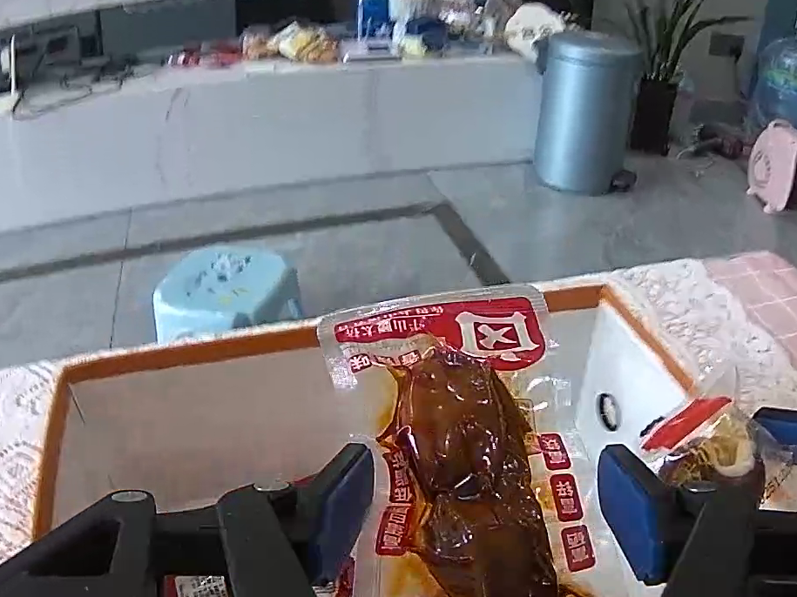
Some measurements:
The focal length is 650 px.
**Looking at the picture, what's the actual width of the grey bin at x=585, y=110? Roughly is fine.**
Approximately 244 mm.

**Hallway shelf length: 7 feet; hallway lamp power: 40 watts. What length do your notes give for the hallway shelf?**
7 feet.

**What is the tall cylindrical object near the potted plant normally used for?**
Holding rubbish.

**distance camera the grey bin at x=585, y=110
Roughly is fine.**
The camera is 1577 mm from the grey bin at x=585, y=110.

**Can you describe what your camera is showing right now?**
My gripper is by a clear and red vacuum-sealed packet of dark brown food over an open white box with orange-brown edges, with a tiled room behind it.

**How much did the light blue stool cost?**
I can't tell the stool's price from a photo.

